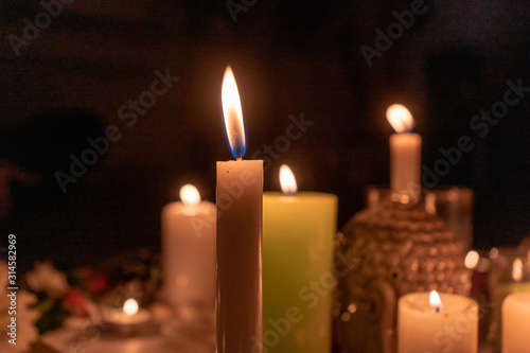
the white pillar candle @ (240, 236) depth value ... 444 millimetres
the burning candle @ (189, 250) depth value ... 711 millimetres
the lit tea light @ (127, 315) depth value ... 633 millimetres
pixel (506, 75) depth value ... 880 millimetres
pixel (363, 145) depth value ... 957 millimetres
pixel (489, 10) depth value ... 877 millimetres
